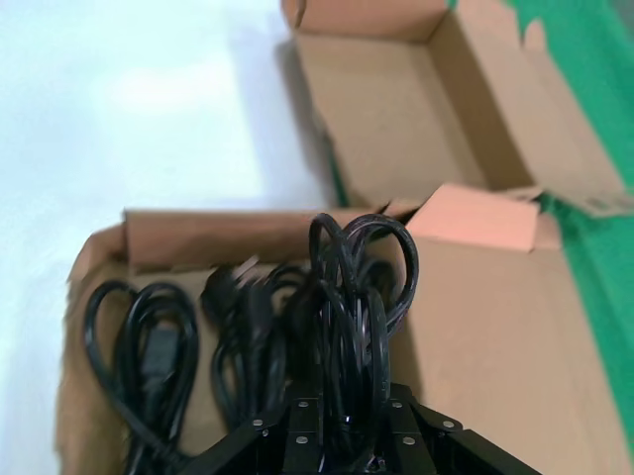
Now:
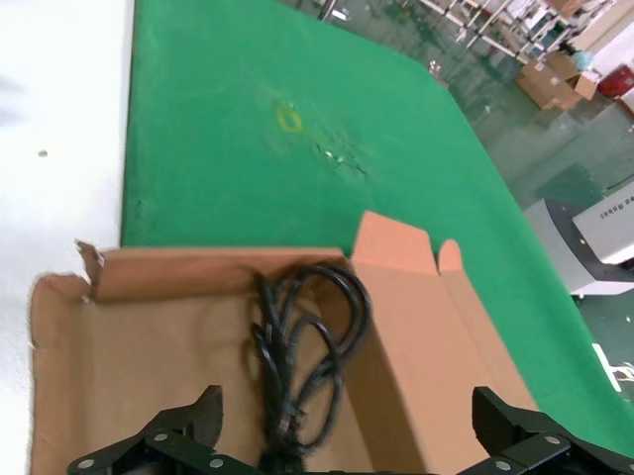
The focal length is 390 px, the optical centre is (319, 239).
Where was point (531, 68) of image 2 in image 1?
out of view
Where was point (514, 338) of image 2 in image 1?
[588, 102]
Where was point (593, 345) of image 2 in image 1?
out of view
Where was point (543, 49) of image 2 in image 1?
out of view
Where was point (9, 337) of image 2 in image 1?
[259, 47]
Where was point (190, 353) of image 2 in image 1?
[354, 66]
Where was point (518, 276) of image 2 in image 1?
[600, 60]
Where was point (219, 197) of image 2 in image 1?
out of view
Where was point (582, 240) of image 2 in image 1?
out of view
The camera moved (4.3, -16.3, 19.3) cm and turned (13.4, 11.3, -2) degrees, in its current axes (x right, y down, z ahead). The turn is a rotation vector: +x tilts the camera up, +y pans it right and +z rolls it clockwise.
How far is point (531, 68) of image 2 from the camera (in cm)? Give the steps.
Same point in image 1: out of view, so can't triangulate
Estimated depth ~ 422.6 cm
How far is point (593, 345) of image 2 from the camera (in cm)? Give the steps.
Same point in image 1: out of view, so can't triangulate
Estimated depth ~ 51.5 cm
